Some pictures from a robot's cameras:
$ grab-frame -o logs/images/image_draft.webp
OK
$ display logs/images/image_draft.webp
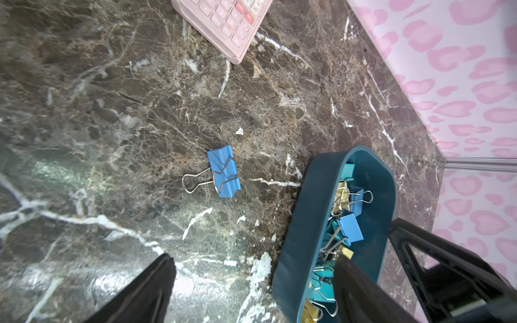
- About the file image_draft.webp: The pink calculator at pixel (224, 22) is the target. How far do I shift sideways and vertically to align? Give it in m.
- 0.029 meters left; 0.124 meters up.
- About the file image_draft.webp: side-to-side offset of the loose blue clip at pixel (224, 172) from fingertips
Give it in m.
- 0.030 meters left.
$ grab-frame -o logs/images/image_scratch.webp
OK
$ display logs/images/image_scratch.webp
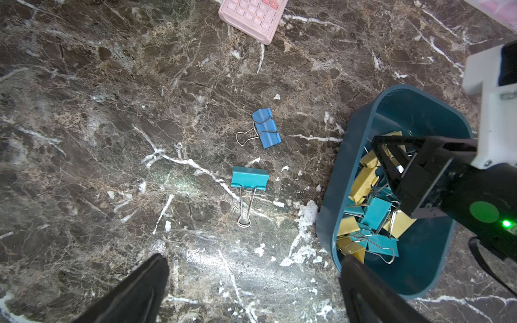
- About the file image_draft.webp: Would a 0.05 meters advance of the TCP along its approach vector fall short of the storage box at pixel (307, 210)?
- Yes.
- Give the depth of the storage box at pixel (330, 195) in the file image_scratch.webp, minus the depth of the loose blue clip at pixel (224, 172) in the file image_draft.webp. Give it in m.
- 0.061 meters.
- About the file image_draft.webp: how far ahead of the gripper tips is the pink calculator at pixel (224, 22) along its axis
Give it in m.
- 0.166 meters.
